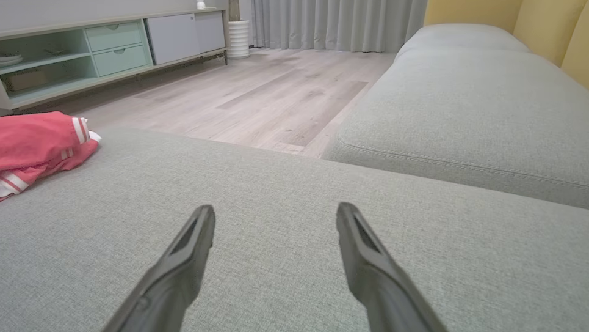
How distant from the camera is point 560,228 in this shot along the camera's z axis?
0.281 metres

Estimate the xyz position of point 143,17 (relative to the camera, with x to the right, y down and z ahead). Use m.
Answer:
(-1.043, -1.026, 2.060)

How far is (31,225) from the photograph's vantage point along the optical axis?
0.902 ft

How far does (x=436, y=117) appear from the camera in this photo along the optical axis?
0.575m

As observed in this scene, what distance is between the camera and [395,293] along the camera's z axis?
0.072 m

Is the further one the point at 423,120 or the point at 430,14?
the point at 430,14

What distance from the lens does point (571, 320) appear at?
18.8 cm

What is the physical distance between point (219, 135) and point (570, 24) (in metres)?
1.491

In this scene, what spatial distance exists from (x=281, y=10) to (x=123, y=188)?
3859mm

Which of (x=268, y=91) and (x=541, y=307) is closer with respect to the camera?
(x=541, y=307)

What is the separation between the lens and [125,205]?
29.9cm

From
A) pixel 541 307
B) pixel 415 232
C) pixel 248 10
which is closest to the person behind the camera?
pixel 541 307

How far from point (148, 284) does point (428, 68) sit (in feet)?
3.308

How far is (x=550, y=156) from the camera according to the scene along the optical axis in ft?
1.525

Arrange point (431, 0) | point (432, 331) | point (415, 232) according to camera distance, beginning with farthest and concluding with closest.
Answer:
point (431, 0), point (415, 232), point (432, 331)

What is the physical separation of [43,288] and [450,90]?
782mm

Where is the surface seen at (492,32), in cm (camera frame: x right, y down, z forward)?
(110.5, -74.7, 179.8)

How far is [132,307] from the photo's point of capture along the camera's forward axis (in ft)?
0.206

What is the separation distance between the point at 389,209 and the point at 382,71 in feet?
8.361

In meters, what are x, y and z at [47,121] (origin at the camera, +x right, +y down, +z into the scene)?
(-0.328, -0.059, 0.373)

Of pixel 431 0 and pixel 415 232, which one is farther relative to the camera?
pixel 431 0

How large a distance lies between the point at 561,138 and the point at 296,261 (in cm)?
51.3

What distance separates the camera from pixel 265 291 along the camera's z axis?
7.99 inches
